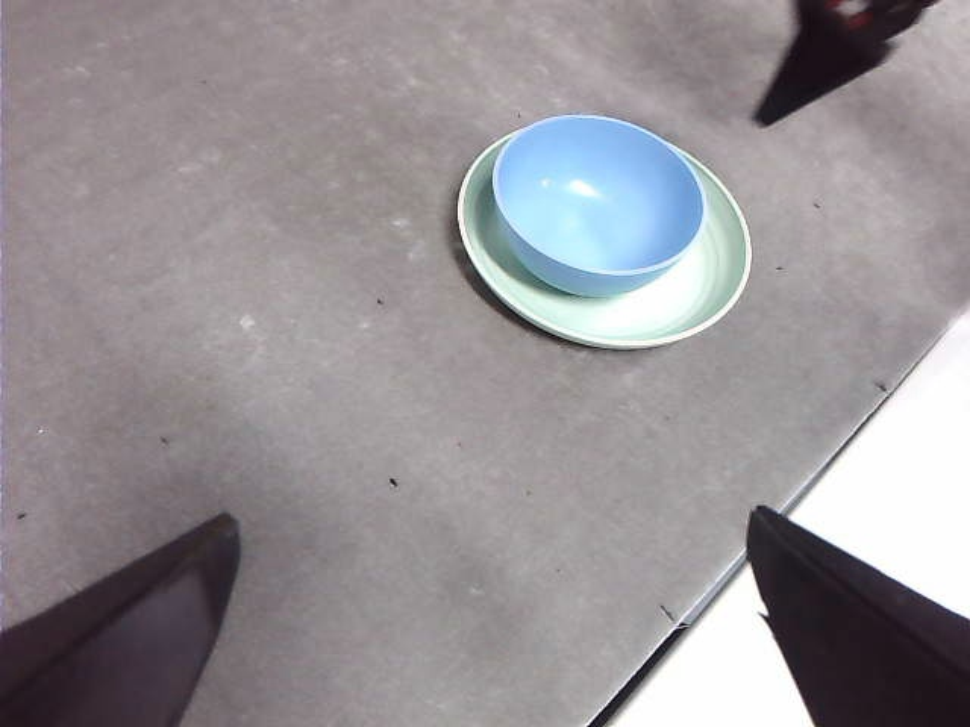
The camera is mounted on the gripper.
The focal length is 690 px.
Query: Suppose the picture is rotated 270 degrees counterclockwise. Is the green plate @ <688, 299> then in the bottom or top half?
Result: Bottom
Query: Turned upside down by a half turn, would the image show the green plate @ <688, 299> in its left half?
Result: Yes
